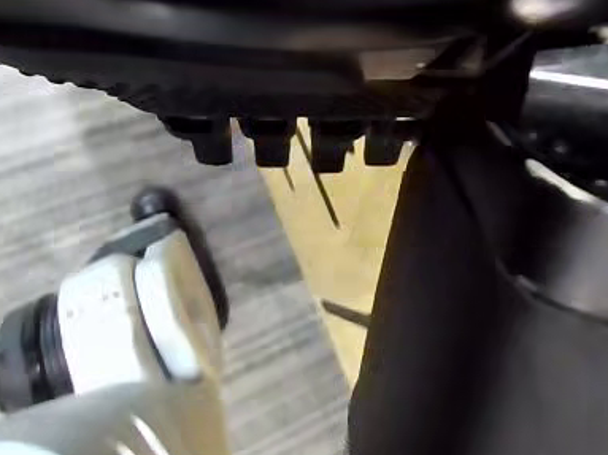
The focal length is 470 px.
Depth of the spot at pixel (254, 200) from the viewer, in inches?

25 inches

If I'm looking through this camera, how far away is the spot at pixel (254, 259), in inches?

25 inches

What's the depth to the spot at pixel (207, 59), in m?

0.06 meters

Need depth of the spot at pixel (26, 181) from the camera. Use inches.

23 inches

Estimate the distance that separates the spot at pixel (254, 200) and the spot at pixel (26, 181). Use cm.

28 centimeters

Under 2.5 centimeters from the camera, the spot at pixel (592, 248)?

no

